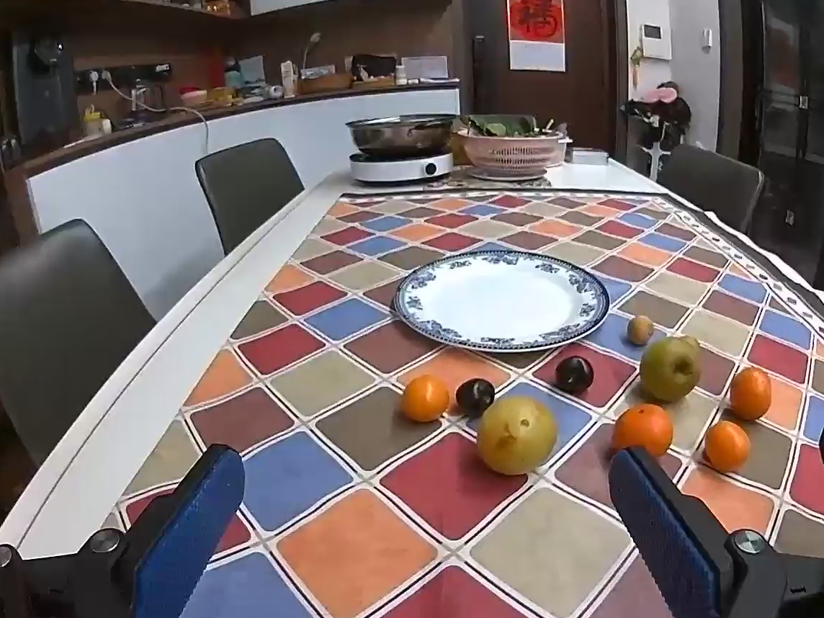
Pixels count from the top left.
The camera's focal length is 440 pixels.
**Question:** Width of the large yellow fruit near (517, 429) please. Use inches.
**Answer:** roughly 1.8 in

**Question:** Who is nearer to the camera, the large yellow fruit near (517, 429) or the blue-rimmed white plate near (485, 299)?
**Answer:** That's the large yellow fruit.

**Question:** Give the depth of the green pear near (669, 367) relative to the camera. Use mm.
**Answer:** About 286 mm.

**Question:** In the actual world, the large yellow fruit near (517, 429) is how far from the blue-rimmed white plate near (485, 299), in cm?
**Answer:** approx 23.7 cm

